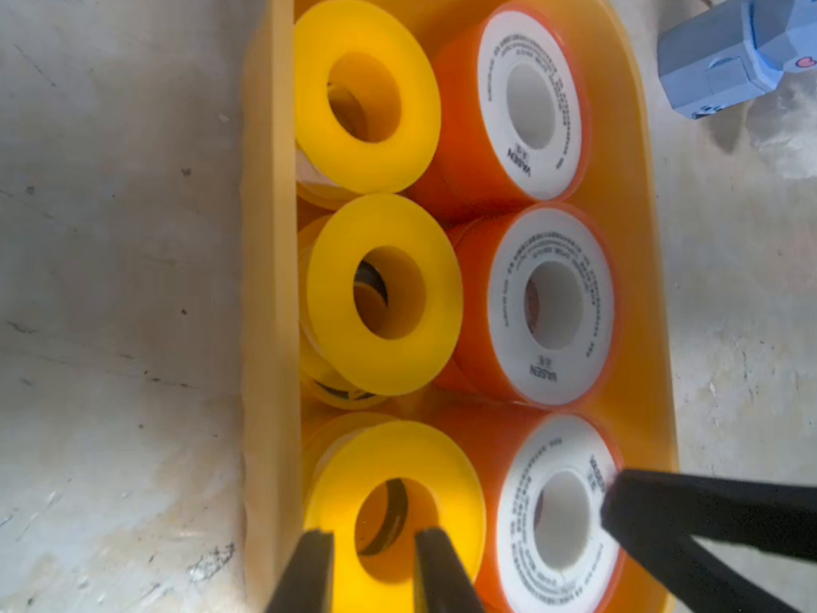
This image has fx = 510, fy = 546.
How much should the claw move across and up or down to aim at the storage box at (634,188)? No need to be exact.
You'd go 10 centimeters to the right and 2 centimeters up.
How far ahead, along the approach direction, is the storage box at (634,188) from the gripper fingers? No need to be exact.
13 centimeters.
